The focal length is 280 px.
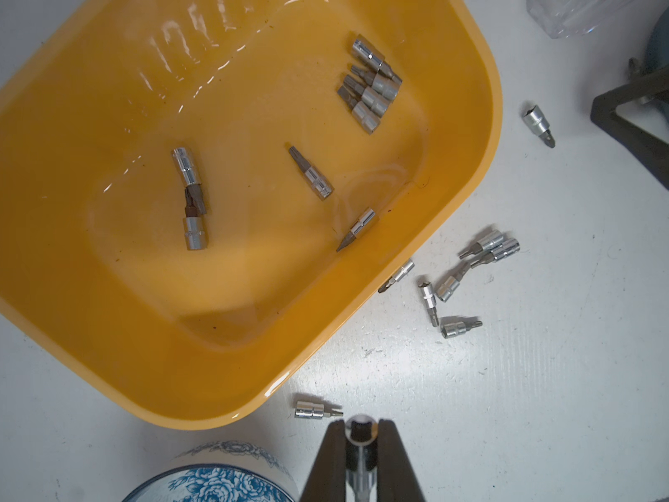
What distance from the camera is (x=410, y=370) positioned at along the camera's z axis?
8.90 inches

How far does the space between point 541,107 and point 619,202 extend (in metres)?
0.104

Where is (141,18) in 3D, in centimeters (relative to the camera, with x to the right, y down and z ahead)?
(-9.2, -10.4, 13.8)

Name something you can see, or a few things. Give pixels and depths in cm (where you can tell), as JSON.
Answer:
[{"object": "white worktop", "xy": [552, 413], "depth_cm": 24.7}, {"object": "yellow storage box", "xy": [31, 270], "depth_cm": 14.6}, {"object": "blue-and-white bowl", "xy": [222, 481]}]

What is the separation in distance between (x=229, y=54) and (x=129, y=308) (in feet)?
0.546

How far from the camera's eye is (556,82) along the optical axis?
22.0 centimetres

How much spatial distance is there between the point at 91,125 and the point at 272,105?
0.102m

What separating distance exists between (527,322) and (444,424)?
0.107 m

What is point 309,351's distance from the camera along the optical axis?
14.4 centimetres

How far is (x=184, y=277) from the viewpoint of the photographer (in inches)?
7.69

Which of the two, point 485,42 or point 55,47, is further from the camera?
point 485,42

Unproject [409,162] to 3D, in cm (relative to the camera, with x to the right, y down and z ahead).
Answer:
(5.5, -6.1, 20.8)

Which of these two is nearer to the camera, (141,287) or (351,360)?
(141,287)

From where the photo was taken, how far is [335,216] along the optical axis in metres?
0.205

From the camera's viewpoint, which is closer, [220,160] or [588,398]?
[220,160]

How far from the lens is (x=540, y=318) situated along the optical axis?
0.237 meters

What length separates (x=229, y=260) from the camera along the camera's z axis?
19.9cm

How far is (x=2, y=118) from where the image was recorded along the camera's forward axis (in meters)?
0.123
